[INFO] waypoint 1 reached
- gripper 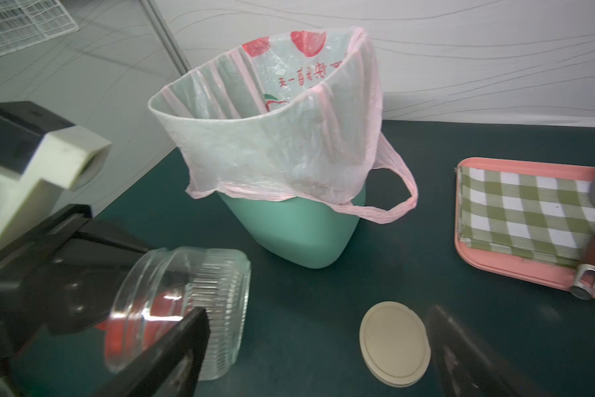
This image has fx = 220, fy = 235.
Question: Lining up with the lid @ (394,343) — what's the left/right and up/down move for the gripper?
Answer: 3.7 inches right and 7.0 inches down

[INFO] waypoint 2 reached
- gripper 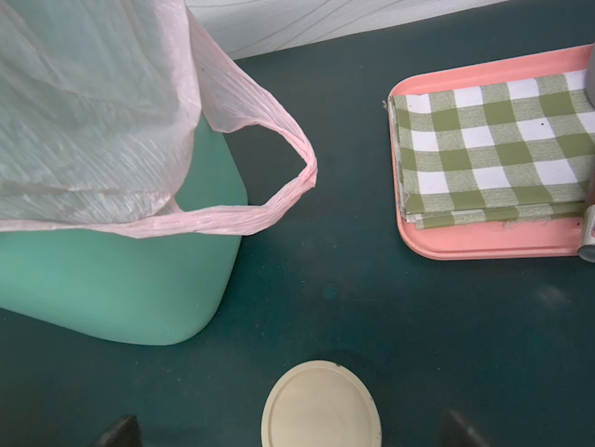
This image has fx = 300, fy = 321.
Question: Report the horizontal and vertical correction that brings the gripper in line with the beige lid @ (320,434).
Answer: 0.9 inches right and 4.0 inches down

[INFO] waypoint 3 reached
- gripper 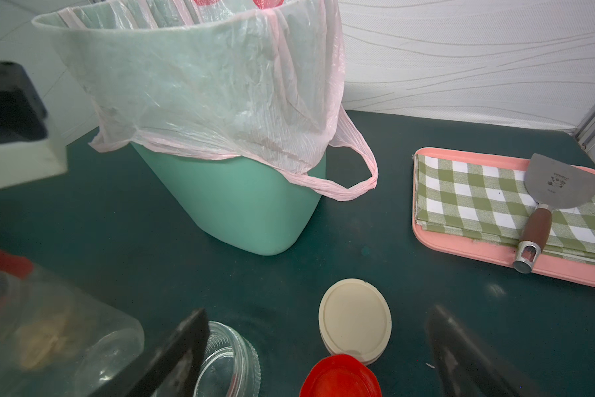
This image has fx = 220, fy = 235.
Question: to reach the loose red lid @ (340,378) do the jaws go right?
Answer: yes

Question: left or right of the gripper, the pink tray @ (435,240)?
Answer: right

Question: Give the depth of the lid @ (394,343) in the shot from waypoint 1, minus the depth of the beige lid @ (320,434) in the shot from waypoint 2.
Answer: 2.4 inches

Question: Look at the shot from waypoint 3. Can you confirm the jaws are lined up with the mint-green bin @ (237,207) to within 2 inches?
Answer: no

